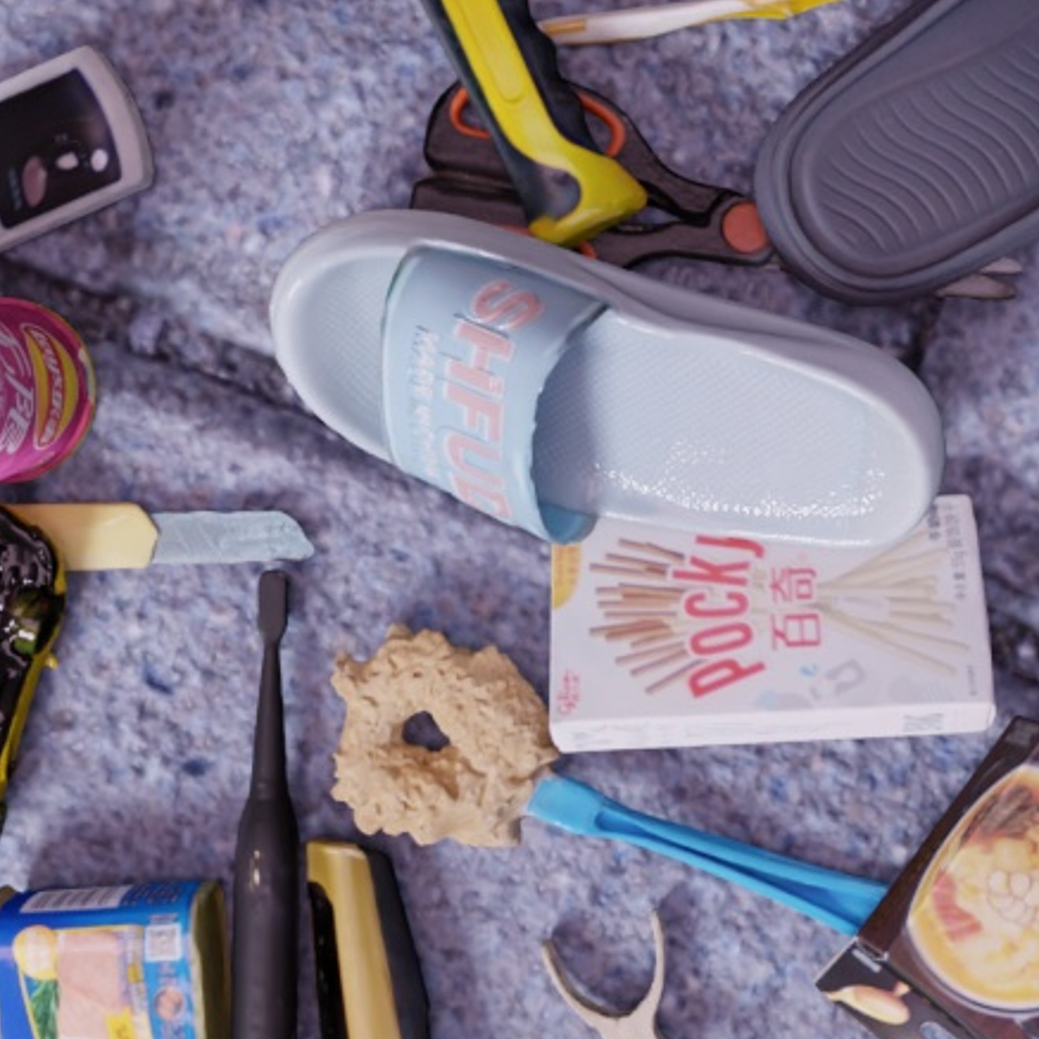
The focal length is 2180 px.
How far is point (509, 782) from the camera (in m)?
0.787
